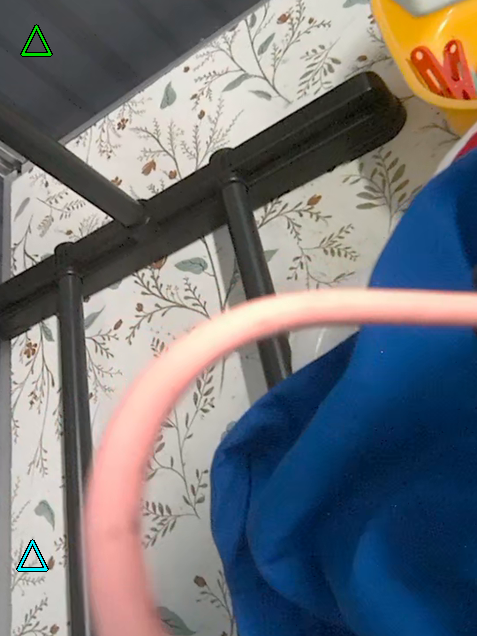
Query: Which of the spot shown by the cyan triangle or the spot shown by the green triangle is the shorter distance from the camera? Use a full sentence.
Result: For the spot shown by the cyan triangle versus the spot shown by the green triangle, closer to the camera is the spot shown by the cyan triangle.
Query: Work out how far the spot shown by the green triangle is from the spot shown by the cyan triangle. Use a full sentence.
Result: A string stretched from the spot shown by the green triangle to the spot shown by the cyan triangle would measure 50.4 centimeters.
